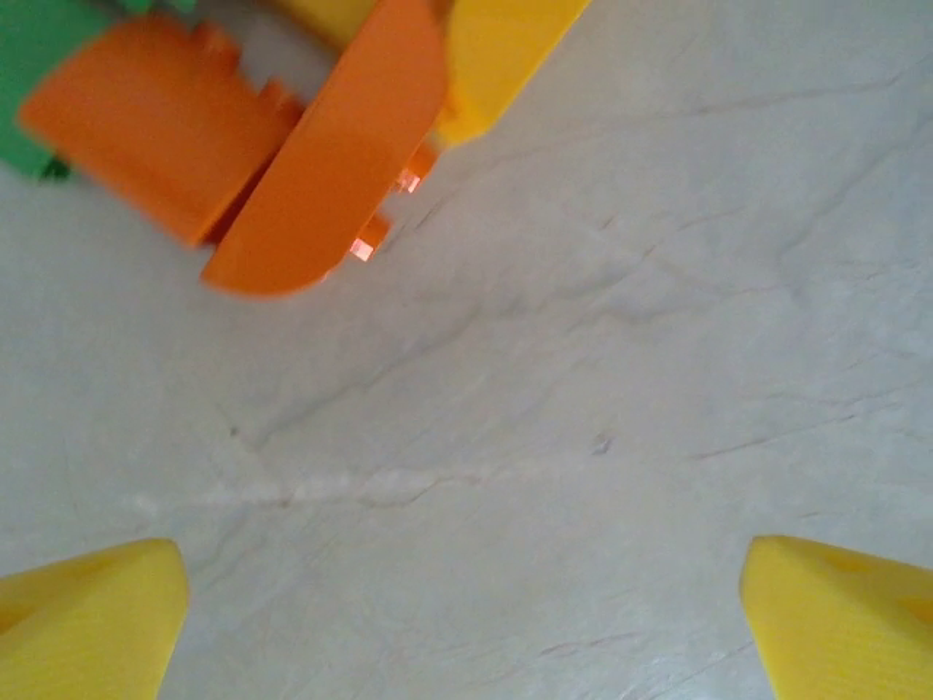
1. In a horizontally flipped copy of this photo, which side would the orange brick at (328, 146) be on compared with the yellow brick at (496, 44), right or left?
Right.
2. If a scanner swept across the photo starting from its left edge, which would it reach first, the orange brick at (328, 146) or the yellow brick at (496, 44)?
The orange brick.
